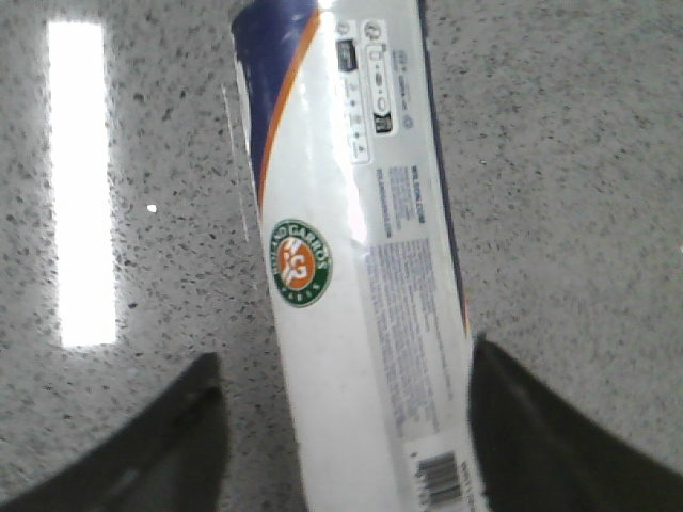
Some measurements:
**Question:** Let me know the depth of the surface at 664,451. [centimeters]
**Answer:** 28.4

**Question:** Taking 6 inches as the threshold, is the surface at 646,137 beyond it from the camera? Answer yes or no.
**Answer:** yes

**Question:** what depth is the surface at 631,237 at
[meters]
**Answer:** 0.282

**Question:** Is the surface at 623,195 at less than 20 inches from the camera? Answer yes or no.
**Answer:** yes

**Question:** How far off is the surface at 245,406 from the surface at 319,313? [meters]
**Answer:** 0.117

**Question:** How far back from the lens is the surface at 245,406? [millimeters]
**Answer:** 226

